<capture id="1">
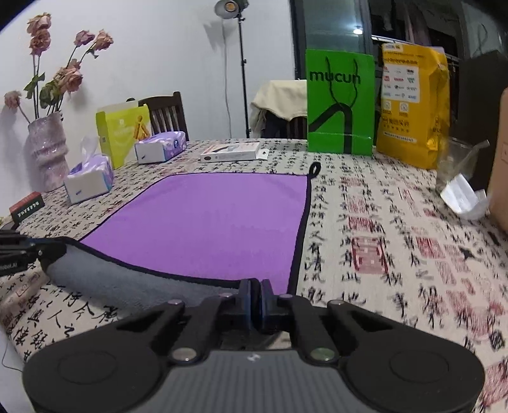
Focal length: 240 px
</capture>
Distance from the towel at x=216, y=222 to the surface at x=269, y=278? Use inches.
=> Roughly 4.6 in.
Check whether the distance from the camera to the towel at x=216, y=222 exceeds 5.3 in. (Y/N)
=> Y.
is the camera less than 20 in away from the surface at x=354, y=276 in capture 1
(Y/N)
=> Y.
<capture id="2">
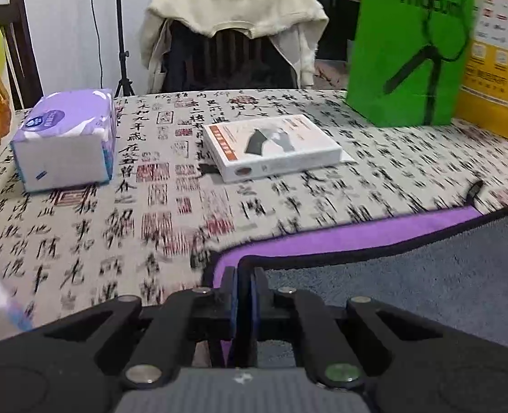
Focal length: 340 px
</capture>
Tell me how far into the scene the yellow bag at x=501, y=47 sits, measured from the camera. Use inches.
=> Roughly 16.3 in.
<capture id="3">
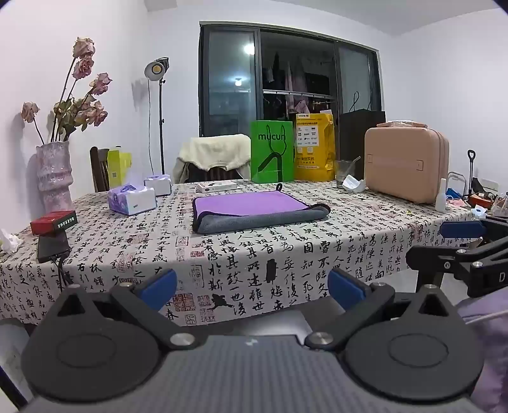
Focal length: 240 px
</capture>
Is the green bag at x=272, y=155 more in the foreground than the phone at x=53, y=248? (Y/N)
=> N.
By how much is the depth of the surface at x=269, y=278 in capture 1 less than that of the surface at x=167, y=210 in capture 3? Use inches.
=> 16.4 in.
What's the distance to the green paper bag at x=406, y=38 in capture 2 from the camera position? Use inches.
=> Roughly 15.7 in.
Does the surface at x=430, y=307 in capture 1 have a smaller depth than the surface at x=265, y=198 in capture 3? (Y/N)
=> Y.
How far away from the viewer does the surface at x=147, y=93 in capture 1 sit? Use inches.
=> Roughly 38.7 in.
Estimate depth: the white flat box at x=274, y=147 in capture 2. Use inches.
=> Roughly 13.7 in.
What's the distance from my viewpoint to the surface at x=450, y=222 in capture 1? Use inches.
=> Roughly 10.0 in.
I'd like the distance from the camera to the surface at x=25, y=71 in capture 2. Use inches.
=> Roughly 31.3 in.
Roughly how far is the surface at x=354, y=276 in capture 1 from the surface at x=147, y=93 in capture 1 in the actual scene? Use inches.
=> Roughly 49.6 in.
